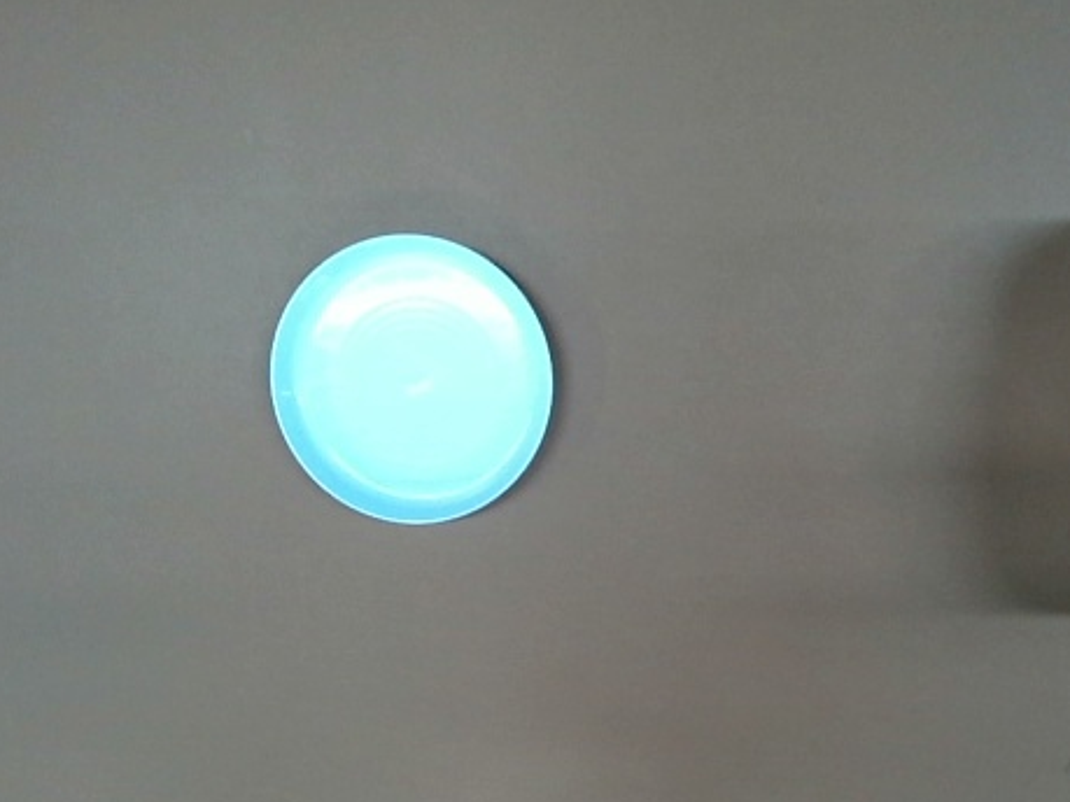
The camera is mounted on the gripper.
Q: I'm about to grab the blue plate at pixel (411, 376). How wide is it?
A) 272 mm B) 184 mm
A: B
